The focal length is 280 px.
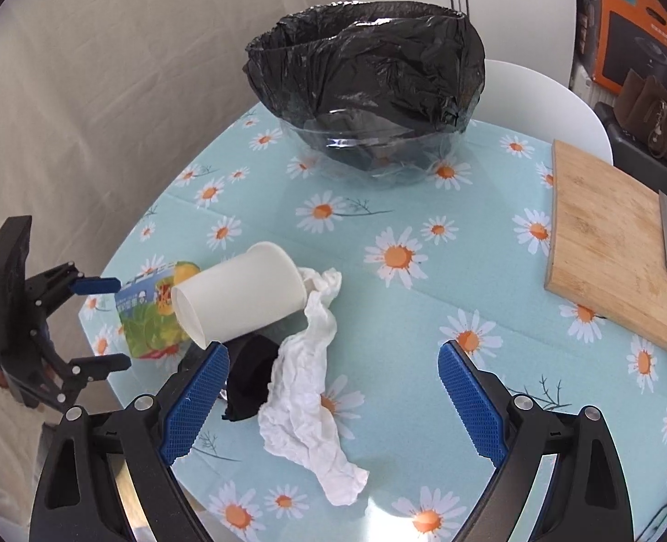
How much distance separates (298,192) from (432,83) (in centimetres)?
21.5

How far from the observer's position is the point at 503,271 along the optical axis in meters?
0.231

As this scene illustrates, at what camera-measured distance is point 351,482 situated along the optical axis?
16.3 centimetres

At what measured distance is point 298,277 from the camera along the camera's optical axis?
0.225m

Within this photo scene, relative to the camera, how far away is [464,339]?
0.212 meters

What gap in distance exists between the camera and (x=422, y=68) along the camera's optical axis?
16.3 centimetres

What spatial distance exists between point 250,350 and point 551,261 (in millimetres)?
280

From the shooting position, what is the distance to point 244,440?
20.7 centimetres

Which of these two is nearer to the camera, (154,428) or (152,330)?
(154,428)

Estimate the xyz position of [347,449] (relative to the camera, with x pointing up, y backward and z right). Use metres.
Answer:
(-0.140, -0.190, 0.011)

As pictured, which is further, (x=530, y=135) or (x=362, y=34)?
(x=530, y=135)

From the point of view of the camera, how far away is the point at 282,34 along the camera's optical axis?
0.260 m

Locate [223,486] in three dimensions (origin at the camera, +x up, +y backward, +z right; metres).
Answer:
(-0.196, -0.185, -0.099)

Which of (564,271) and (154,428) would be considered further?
(564,271)

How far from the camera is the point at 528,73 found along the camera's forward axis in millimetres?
307

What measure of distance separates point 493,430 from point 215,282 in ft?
0.602

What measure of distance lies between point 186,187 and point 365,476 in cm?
48.3

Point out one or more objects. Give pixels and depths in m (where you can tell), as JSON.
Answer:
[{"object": "crumpled white tissue", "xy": [303, 385], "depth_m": 0.195}, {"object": "wooden cutting board", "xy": [615, 243]}]
